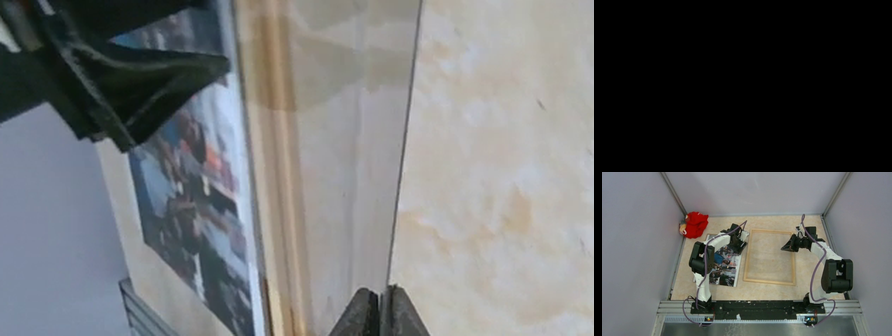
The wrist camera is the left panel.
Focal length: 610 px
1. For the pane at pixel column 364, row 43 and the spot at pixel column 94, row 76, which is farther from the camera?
the spot at pixel column 94, row 76
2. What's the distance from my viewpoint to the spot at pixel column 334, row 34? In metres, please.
0.322 metres
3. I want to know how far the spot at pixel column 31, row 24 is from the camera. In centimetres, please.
33.6 centimetres
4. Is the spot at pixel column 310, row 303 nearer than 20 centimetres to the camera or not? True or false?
false
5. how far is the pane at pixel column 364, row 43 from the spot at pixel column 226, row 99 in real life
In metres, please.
0.160 metres
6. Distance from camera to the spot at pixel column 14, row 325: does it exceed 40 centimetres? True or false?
true
